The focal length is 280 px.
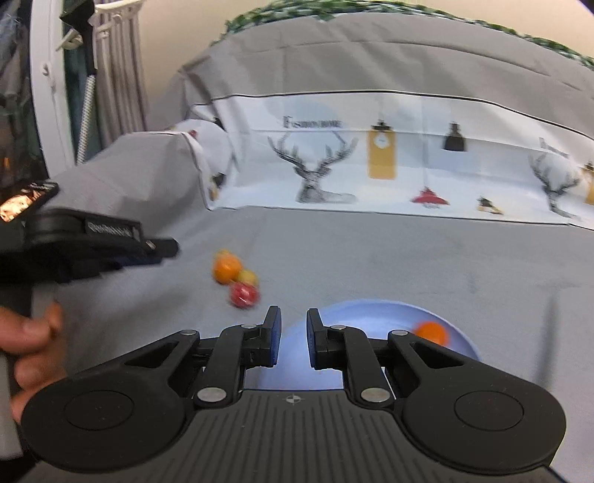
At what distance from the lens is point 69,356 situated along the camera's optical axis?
0.800 feet

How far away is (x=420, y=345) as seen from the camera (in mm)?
81

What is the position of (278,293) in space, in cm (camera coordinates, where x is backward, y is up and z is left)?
(-34.4, -5.5, 2.0)

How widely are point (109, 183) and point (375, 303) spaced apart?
381mm

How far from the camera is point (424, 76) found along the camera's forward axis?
0.47 m

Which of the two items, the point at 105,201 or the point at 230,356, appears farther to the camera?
the point at 105,201

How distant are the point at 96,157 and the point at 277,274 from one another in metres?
0.42

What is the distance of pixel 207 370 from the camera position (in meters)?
0.07

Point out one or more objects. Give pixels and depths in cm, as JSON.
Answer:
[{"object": "red fruit", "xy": [243, 294], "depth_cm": 31.4}, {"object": "blue plate", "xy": [371, 315], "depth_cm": 27.9}, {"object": "yellow fruit", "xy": [248, 277], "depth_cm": 34.2}, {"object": "orange", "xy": [430, 331], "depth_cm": 23.2}]

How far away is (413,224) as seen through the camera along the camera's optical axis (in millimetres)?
458

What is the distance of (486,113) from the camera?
1.478 ft

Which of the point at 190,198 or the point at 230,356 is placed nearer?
the point at 230,356

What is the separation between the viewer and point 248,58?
22.04 inches

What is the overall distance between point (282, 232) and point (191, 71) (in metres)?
0.54

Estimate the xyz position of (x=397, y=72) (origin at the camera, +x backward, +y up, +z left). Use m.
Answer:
(-0.490, 0.386, -0.224)

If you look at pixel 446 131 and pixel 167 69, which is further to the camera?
pixel 167 69

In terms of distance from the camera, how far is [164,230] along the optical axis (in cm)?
44.9

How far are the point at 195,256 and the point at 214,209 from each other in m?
0.17
